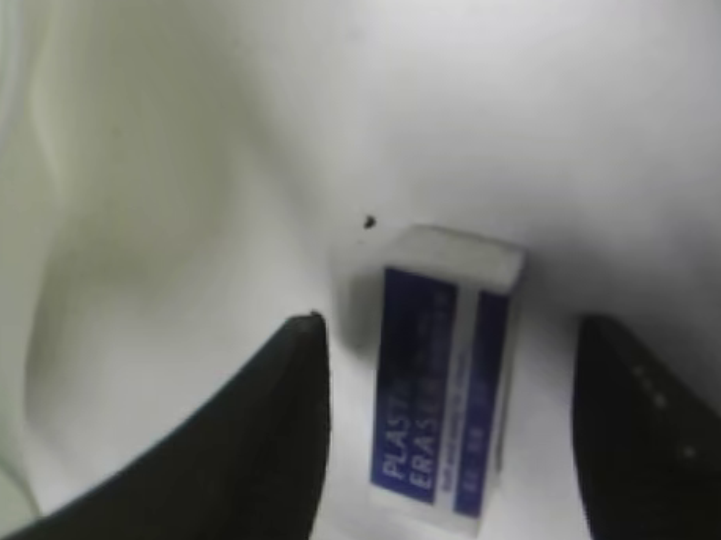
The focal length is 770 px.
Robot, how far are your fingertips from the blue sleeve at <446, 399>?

0.8 centimeters from the fingertips.

